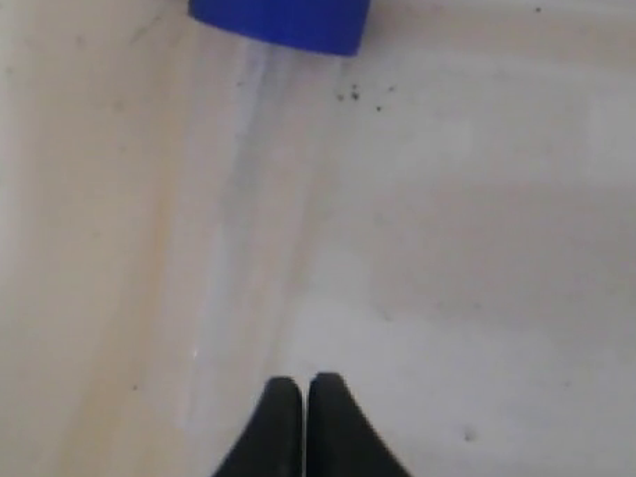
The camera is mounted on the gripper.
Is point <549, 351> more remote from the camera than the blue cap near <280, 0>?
yes
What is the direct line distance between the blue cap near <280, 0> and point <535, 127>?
~0.058 metres
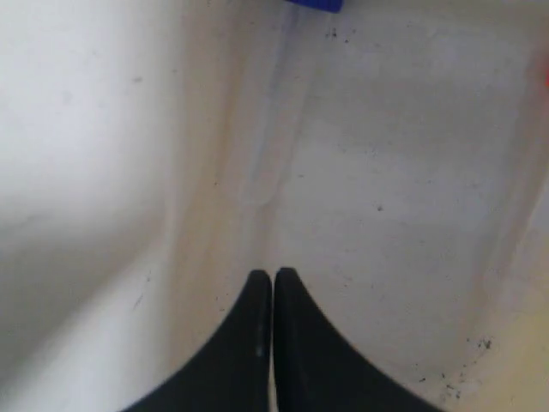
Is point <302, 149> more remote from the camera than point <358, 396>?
yes
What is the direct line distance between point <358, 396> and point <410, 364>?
~0.194 metres
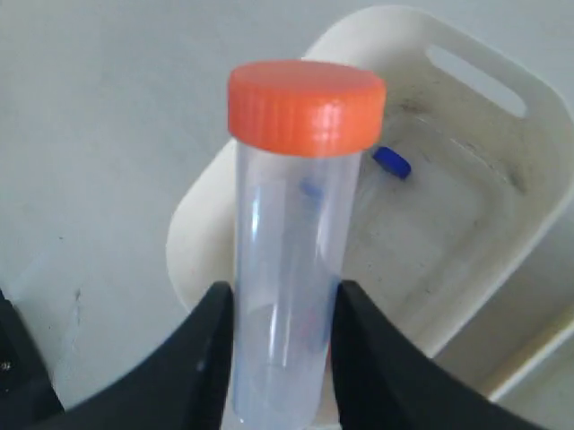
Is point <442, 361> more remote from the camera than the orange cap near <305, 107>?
yes
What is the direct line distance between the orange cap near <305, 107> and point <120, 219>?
~0.471 metres
